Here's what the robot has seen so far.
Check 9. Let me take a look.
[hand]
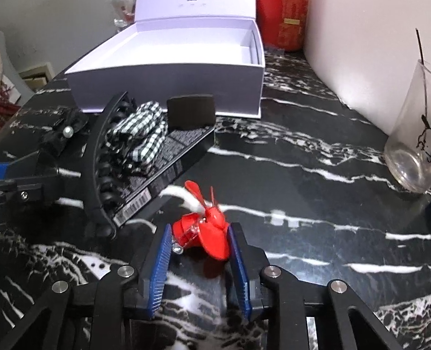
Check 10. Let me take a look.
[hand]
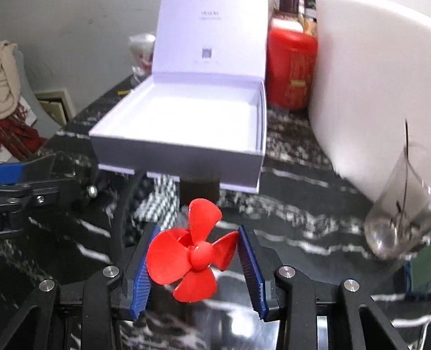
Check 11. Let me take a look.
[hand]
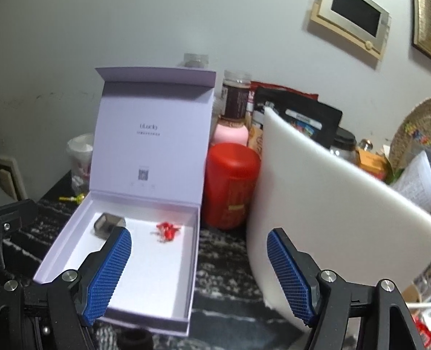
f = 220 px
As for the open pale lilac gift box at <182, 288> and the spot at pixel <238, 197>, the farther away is the spot at pixel <238, 197>.
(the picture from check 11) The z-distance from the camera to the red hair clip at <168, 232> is thirty-nine centimetres.
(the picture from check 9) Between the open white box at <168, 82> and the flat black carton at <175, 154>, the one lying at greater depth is the open white box.
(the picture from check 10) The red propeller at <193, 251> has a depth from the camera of ten centimetres.
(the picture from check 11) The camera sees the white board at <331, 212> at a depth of twenty-one centimetres.
